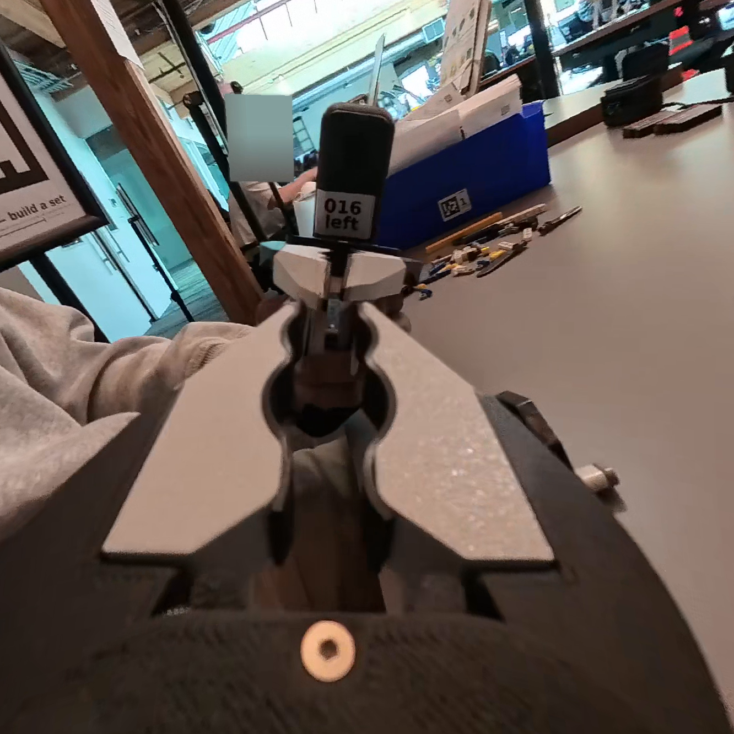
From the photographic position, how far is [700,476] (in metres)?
0.187

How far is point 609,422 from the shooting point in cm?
22.7

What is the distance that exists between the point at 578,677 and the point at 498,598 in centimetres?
1.2

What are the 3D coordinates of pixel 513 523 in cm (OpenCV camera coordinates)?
(2.2, 2.3, 7.2)

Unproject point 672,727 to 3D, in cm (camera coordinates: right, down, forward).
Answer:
(3.2, 3.8, 5.3)

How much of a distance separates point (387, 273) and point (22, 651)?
16.2cm

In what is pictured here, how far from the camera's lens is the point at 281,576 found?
239mm

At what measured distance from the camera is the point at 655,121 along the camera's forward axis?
1.992ft

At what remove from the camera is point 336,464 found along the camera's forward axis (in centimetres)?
29.2

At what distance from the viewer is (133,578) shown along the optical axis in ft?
0.196

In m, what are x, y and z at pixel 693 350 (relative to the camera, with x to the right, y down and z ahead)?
(0.166, -0.010, 0.245)

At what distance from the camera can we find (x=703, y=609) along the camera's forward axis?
0.150m

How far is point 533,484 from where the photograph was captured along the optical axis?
0.078m

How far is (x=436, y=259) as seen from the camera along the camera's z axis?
0.518 meters
